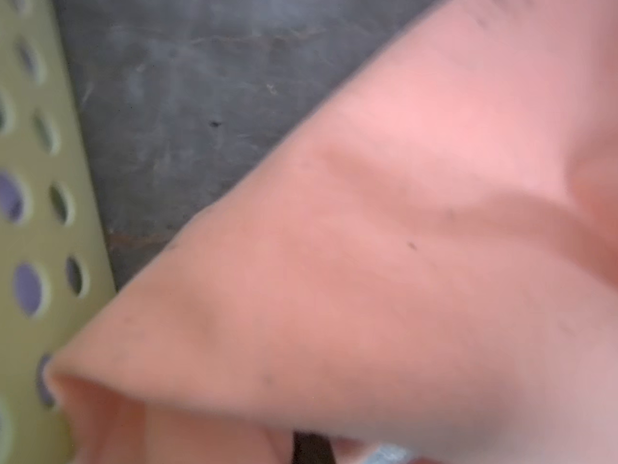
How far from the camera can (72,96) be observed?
8.6 cm

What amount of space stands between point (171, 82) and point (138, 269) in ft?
0.172

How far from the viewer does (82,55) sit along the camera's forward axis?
0.086 meters

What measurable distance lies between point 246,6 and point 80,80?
5.3cm

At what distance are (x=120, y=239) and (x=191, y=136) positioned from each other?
0.115 feet

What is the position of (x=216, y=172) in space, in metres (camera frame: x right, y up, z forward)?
(-0.028, 0.017, 0.094)

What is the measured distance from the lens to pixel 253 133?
0.317 feet

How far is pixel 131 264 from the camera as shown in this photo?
0.089 metres

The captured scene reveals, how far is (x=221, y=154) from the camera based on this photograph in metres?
0.095

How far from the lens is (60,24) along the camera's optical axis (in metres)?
0.085

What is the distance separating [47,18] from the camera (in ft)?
0.265

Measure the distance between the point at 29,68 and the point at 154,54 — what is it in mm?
32

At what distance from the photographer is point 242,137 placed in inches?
3.77

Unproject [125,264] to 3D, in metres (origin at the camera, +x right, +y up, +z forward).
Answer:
(-0.053, -0.009, 0.089)

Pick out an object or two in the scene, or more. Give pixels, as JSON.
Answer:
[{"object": "peach fabric", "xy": [420, 268]}]
